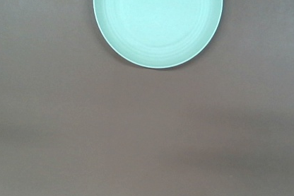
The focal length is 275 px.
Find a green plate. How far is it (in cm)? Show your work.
Location: (157, 7)
Edges: (93, 9), (222, 9)
Size in pixels = 222 - 93 = 129 px
Physical size: about 22.6 cm
Depth = focal length * physical size / size in pixels = 275 * 22.6 / 129 = 48.2 cm
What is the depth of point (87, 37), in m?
0.511
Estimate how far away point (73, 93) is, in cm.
54.1
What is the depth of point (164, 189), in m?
0.603
